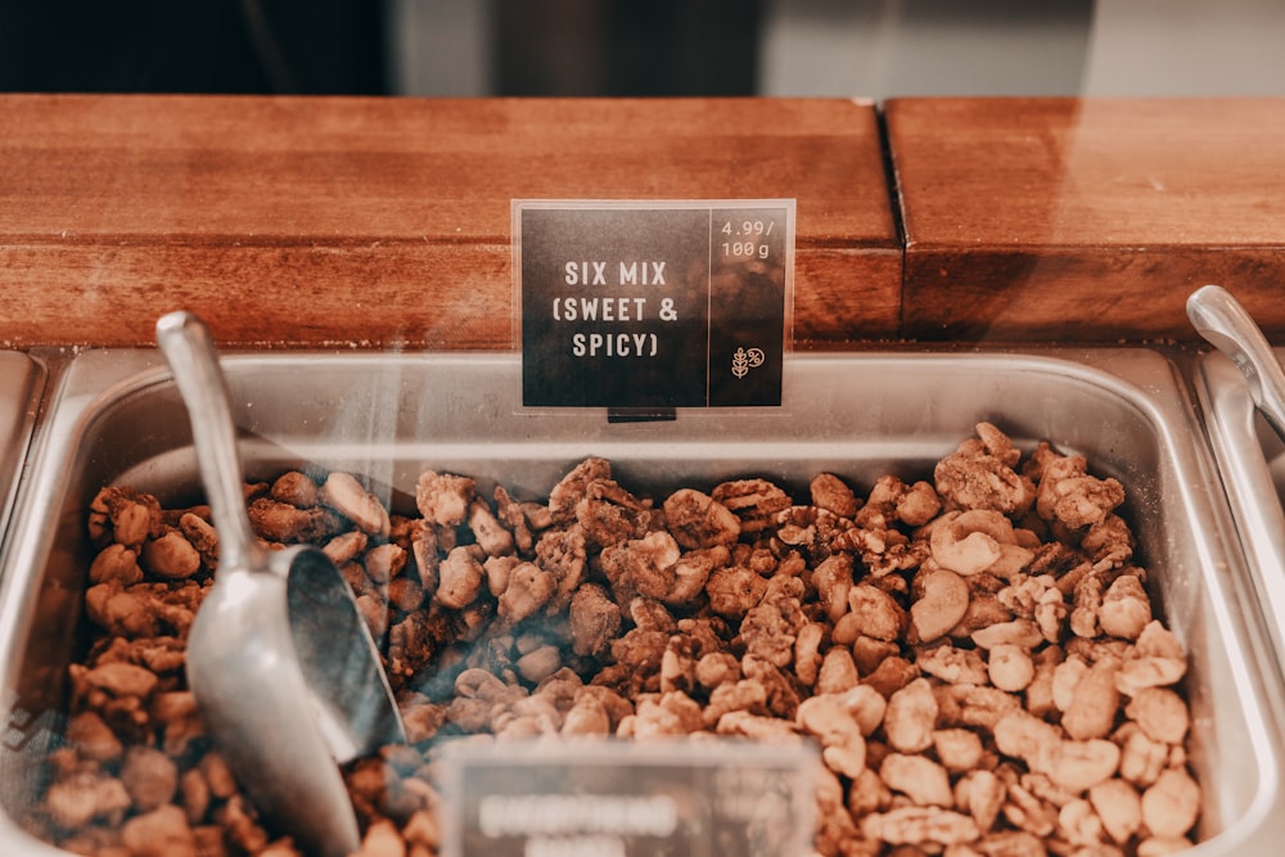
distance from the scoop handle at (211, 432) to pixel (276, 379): 12.7 cm
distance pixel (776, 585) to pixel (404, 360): 15.1 cm
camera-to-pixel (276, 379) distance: 59.4 cm
